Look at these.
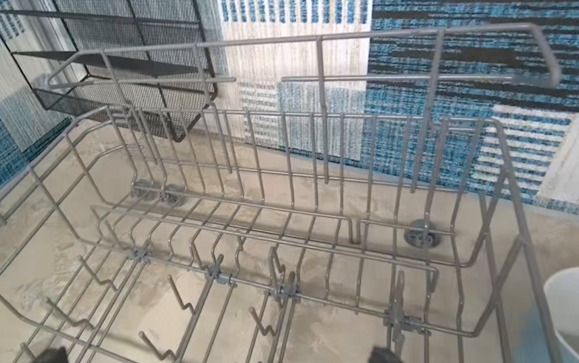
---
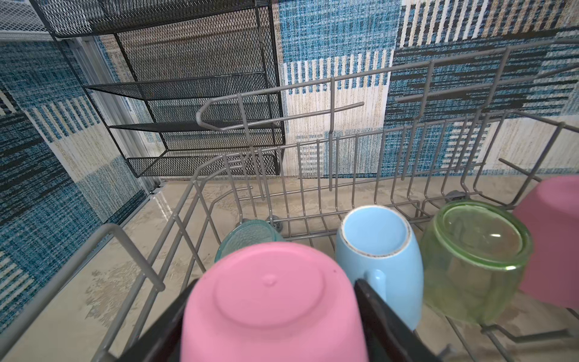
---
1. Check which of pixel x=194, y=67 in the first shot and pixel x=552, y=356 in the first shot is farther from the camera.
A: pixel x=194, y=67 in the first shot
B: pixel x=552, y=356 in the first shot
A: pixel x=194, y=67 in the first shot
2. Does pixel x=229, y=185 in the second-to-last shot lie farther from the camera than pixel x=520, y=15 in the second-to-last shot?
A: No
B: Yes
B: Yes
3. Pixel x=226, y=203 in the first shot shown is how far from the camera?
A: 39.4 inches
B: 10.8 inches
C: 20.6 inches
C: 20.6 inches
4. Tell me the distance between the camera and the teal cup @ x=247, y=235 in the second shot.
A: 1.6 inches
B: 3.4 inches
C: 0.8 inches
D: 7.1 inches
D: 7.1 inches
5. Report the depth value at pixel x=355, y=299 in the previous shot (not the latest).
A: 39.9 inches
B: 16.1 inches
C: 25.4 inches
B: 16.1 inches
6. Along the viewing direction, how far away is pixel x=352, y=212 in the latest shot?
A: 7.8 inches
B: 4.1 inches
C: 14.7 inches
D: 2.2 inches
A: 7.8 inches
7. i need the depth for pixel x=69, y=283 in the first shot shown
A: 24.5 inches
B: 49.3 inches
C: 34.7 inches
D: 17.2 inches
D: 17.2 inches
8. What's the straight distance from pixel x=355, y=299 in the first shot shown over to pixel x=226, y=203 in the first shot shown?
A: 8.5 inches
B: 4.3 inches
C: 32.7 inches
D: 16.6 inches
A: 8.5 inches
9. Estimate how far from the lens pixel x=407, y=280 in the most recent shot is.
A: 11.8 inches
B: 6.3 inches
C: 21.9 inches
B: 6.3 inches
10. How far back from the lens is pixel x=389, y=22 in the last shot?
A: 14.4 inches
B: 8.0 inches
A: 14.4 inches
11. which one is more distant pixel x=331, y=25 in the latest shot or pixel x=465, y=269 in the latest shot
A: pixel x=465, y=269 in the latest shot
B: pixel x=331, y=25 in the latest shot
B: pixel x=331, y=25 in the latest shot
